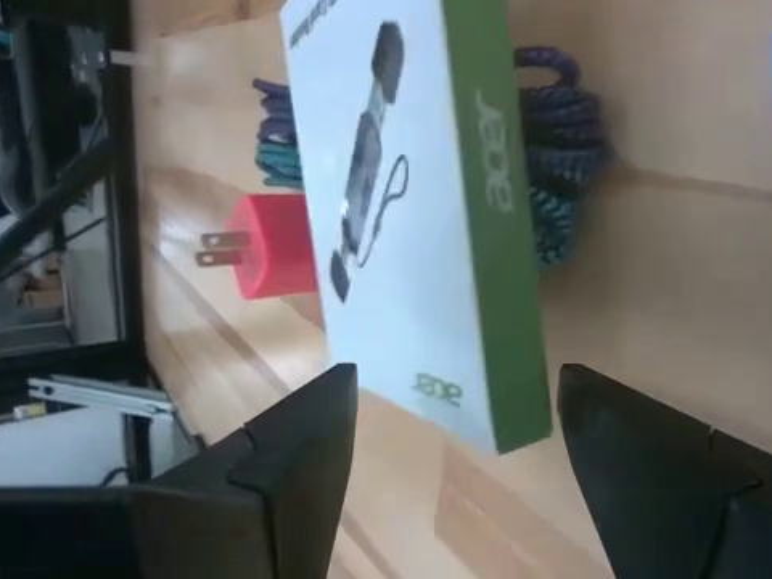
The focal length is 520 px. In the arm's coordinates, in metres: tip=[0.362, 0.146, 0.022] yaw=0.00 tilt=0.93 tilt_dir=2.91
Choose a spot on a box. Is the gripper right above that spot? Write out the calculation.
Box: pixel (399, 63)
Going straight down, the gripper lands at: (459, 381)
Gap right in the picture ~ -0.011 m
Gap up in the picture ~ 0.064 m
Picture right, in the arm's axes = (cos(yaw), sin(yaw)) = (cos(0.00), sin(0.00)) = (1.000, 0.000)
Picture up, in the arm's axes = (-sin(yaw), cos(yaw)) = (0.000, 1.000)
Move = gap right * picture right + gap up * picture up = -0.011 * (1.000, 0.000) + 0.064 * (0.000, 1.000) = (-0.011, 0.064) m
New position = tip + move = (0.362, 0.146) + (-0.011, 0.064) = (0.351, 0.210) m
Distance to move = sqrt((-0.011)**2 + 0.064**2) = 0.065 m
Lined up (within 0.02 m)? 0.065 >= 0.02, so no
